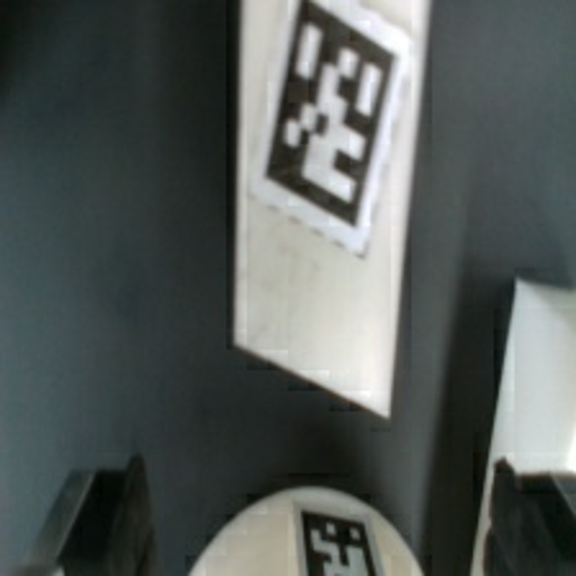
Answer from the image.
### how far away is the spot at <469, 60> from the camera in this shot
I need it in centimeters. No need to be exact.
Looking through the camera, the spot at <469, 60> is about 11 cm away.

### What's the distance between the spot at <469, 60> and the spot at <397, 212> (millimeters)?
A string stretched from the spot at <469, 60> to the spot at <397, 212> would measure 50 mm.

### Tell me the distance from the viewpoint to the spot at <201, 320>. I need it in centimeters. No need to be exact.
In this image, the depth of the spot at <201, 320> is roughly 12 cm.

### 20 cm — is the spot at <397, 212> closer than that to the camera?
Yes

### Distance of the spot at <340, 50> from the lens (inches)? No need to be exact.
The spot at <340, 50> is at a depth of 3 in.

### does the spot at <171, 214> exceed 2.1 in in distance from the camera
Yes

